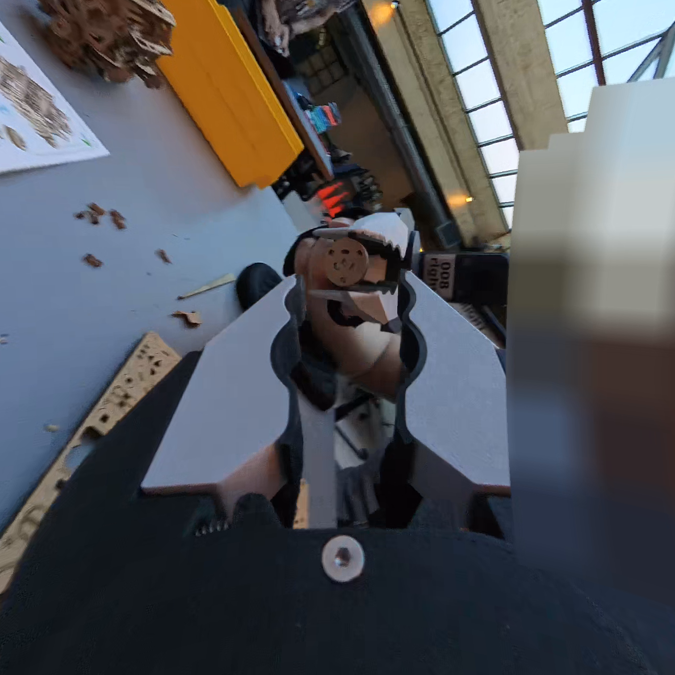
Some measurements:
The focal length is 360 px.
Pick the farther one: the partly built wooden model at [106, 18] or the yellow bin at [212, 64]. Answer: The yellow bin.
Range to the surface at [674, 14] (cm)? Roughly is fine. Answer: 401 cm.
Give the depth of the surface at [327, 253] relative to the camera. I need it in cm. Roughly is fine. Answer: 19 cm.
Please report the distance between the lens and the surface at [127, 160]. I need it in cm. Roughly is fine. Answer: 29 cm.
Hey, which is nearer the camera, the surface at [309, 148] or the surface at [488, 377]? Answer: The surface at [488, 377].
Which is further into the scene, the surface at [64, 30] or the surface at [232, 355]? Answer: The surface at [64, 30].
